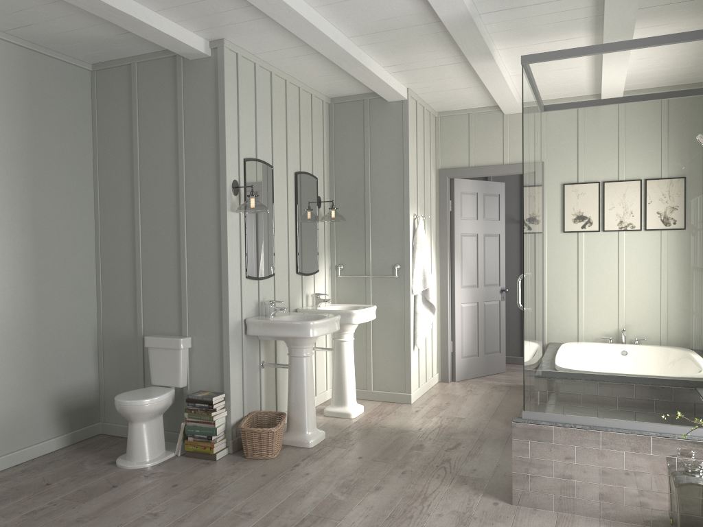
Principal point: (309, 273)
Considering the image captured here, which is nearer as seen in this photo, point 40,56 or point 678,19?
point 678,19

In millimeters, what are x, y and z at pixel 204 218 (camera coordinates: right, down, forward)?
(-716, -373, 4149)

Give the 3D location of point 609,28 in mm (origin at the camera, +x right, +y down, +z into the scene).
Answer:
(1821, -1479, 3669)

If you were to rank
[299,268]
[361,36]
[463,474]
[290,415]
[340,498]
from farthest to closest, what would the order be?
[299,268], [290,415], [361,36], [463,474], [340,498]

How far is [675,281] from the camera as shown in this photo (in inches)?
114

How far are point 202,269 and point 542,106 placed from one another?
235cm

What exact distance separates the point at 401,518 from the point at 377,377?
2.47 metres

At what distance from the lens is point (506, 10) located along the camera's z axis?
142 inches

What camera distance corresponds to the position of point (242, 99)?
13.9 ft

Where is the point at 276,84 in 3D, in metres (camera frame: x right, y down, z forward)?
(-0.25, -1.46, 4.70)

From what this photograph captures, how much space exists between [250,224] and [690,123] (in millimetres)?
2672

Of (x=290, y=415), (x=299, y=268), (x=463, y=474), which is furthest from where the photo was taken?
(x=299, y=268)

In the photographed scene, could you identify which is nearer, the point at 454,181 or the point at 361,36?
the point at 361,36

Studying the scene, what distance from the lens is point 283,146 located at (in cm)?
480

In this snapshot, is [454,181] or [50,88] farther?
[454,181]

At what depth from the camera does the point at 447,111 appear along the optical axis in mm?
6165

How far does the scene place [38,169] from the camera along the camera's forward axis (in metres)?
4.10

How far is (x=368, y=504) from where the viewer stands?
10.7 feet

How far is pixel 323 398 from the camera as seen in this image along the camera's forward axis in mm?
5465

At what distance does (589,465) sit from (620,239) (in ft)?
3.74

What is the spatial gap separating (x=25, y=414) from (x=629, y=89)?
4.04 m

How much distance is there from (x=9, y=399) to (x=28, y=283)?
75cm

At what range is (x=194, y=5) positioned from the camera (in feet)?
11.4
